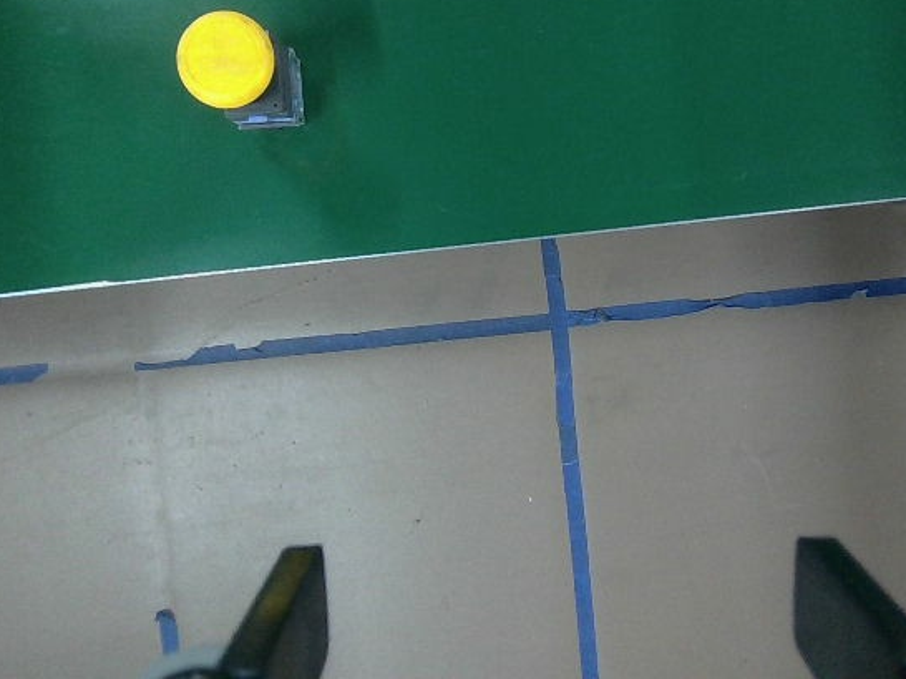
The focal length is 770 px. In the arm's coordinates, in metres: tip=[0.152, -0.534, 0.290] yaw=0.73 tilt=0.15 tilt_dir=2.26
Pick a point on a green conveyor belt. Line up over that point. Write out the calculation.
Green conveyor belt: at (772, 60)
Where the gripper would land: (518, 400)
Gap right in the picture ≈ 0.128 m
Gap up in the picture ≈ 0.173 m
Picture right, in the arm's axes = (cos(yaw), sin(yaw)) = (cos(0.73), sin(0.73)) = (0.745, 0.667)
Picture up, in the arm's axes = (-sin(yaw), cos(yaw)) = (-0.667, 0.745)
Move = gap right · picture right + gap up · picture up = 0.128 · (0.745, 0.667) + 0.173 · (-0.667, 0.745) = (-0.020, 0.214) m
Goal = tip + move = (0.152, -0.534) + (-0.020, 0.214) = (0.132, -0.320) m
Length of the move = √((-0.020)² + 0.214²) = 0.215 m
Lined up before the move (within 0.02 m)? 0.215 ≥ 0.02, so no
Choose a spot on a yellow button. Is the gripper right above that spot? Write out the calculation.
Yellow button: at (223, 48)
Where the gripper would land: (518, 400)
Gap right in the picture ≈ -0.125 m
Gap up in the picture ≈ 0.167 m
Picture right, in the arm's axes = (cos(yaw), sin(yaw)) = (cos(0.73), sin(0.73)) = (0.745, 0.667)
Picture up, in the arm's axes = (-sin(yaw), cos(yaw)) = (-0.667, 0.745)
Move = gap right · picture right + gap up · picture up = -0.125 · (0.745, 0.667) + 0.167 · (-0.667, 0.745) = (-0.205, 0.041) m
Goal = tip + move = (0.152, -0.534) + (-0.205, 0.041) = (-0.053, -0.493) m
Length of the move = √((-0.205)² + 0.041²) = 0.209 m
Lined up (within 0.02 m)? 0.209 ≥ 0.02, so no
